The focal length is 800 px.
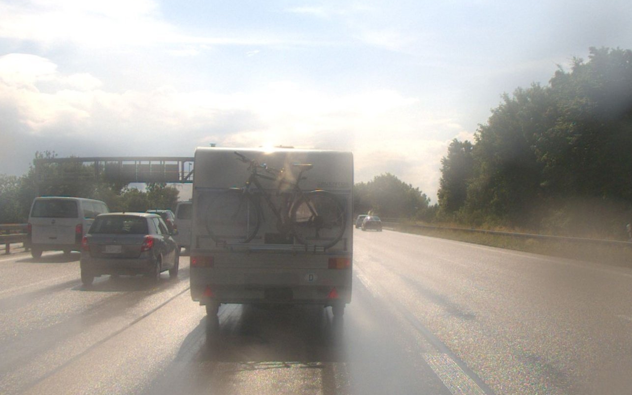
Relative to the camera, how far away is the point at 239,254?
10225mm

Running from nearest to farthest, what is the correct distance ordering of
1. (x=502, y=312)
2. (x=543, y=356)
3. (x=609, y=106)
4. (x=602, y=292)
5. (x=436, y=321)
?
(x=543, y=356) → (x=436, y=321) → (x=502, y=312) → (x=602, y=292) → (x=609, y=106)

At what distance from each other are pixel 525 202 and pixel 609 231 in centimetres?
1674

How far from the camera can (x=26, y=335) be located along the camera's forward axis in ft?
33.0

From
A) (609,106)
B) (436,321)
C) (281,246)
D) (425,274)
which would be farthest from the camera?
(609,106)

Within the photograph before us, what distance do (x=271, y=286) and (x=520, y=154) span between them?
145ft

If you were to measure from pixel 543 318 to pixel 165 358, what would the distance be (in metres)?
6.18

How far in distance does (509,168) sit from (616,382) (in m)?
46.1

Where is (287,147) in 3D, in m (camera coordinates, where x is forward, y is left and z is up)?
(10.91, 0.39, 0.65)

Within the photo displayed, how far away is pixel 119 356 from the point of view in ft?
28.5

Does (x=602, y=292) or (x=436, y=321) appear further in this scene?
(x=602, y=292)

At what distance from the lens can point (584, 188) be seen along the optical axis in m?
43.3

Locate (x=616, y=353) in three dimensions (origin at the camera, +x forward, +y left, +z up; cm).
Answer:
(882, -337, -167)

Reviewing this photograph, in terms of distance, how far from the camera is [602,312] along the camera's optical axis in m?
12.7

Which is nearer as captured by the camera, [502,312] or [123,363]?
[123,363]

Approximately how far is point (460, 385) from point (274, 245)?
3.46 metres

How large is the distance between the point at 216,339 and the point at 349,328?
1712 mm

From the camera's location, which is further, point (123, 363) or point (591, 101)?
point (591, 101)

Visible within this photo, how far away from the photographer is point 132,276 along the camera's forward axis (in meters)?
16.5

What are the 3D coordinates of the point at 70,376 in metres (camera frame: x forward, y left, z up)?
(7.58, 2.34, -1.62)

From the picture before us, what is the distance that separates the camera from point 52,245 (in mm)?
25565

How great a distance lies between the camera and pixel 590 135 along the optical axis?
36873mm

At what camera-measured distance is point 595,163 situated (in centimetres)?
3816
